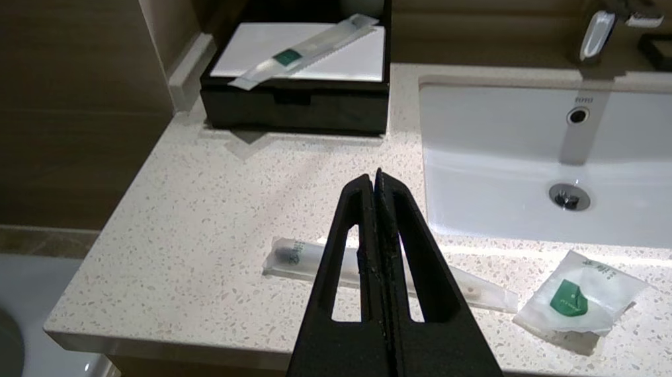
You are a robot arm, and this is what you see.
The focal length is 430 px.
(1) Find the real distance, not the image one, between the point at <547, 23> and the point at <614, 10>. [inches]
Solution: 4.9 in
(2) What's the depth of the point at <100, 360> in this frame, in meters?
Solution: 0.561 m
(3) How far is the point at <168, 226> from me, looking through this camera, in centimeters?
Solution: 42.0 cm
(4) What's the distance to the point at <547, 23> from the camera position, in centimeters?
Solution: 66.0 cm
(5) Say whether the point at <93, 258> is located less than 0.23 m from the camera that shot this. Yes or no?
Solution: No
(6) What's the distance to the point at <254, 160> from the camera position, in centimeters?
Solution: 48.8 cm
